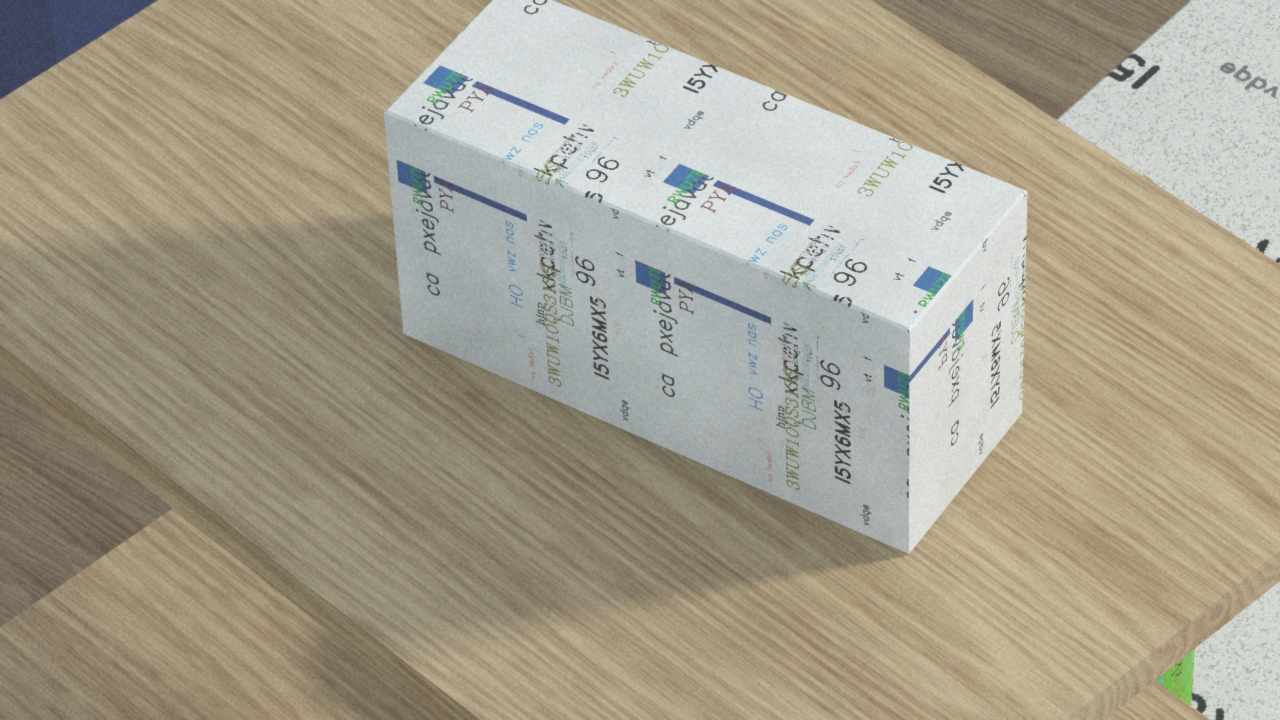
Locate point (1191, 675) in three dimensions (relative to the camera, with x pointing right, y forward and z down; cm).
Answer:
(20.7, 208.6, 11.9)

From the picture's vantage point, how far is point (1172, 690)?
2.067 metres

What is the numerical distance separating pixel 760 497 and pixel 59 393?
0.216 metres

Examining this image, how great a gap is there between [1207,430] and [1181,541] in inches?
1.80

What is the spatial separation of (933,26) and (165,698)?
5.931 feet

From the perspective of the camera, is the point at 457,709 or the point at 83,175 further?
the point at 83,175

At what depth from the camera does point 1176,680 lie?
2.066m

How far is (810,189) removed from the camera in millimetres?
1587

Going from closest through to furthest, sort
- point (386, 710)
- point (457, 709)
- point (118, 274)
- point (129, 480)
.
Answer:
point (457, 709) < point (118, 274) < point (386, 710) < point (129, 480)

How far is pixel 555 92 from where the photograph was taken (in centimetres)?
161.9

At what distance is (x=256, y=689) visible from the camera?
1882 mm

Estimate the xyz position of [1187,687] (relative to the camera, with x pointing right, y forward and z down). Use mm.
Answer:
(206, 2083, 123)

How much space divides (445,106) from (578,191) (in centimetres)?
5.4

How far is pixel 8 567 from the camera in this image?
3309 mm

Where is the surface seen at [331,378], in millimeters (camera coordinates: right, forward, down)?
(-93, 1670, 6)

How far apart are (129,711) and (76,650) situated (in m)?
0.035

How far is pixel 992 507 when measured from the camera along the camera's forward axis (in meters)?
1.624

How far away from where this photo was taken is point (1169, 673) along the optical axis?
6.750 ft

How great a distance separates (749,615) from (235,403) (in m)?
0.177

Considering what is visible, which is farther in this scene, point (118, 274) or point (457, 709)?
point (118, 274)

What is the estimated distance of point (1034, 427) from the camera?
1.646 metres

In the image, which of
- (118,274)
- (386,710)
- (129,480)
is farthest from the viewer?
(129,480)

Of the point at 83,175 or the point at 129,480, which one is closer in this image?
the point at 83,175
